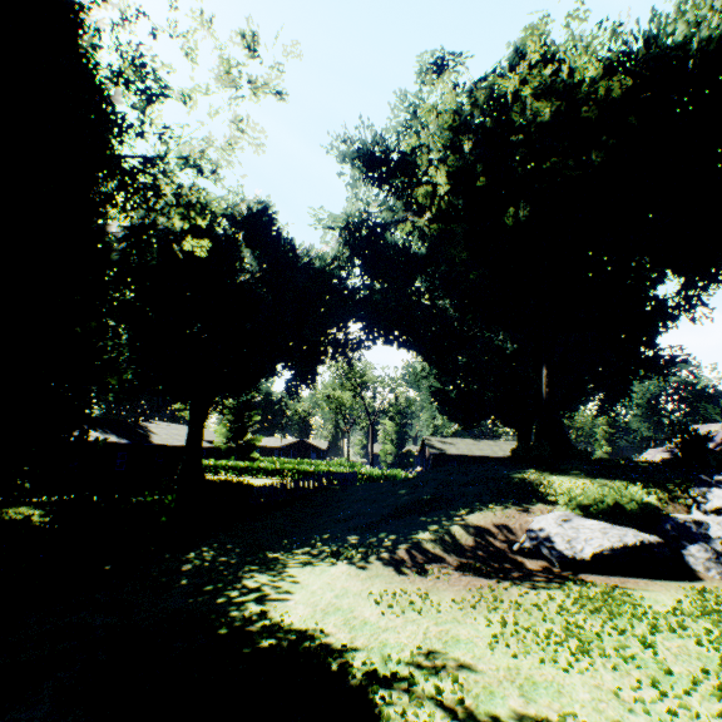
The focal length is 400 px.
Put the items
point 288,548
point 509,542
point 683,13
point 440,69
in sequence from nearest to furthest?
1. point 509,542
2. point 288,548
3. point 683,13
4. point 440,69

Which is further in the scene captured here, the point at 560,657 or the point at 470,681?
the point at 560,657

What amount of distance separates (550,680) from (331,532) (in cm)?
1134

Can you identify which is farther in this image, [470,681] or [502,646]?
[502,646]

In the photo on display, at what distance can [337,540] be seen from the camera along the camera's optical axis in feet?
44.3

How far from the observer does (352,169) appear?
1327 inches

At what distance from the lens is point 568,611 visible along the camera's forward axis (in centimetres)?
780

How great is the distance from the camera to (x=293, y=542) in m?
14.8

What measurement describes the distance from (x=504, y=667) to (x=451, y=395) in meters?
37.1

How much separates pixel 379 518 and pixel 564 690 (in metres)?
11.9

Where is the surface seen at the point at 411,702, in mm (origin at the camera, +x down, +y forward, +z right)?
(4139, 4695, 614)

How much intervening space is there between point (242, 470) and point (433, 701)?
49981mm

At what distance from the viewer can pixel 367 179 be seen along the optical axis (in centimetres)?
3423

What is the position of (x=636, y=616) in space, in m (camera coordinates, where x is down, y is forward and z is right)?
(5.02, 7.62, 5.41)

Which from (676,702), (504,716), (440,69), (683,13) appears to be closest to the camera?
(504,716)

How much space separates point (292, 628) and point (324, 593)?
1757 mm

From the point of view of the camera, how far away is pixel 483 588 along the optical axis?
8.99 meters

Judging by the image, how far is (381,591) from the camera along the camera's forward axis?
334 inches

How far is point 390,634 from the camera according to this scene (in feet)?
21.2

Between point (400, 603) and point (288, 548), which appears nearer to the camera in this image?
point (400, 603)

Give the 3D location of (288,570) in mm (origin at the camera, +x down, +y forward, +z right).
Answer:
(5593, 10496, -1918)

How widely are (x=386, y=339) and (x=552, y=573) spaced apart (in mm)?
19541

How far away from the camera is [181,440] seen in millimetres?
44542
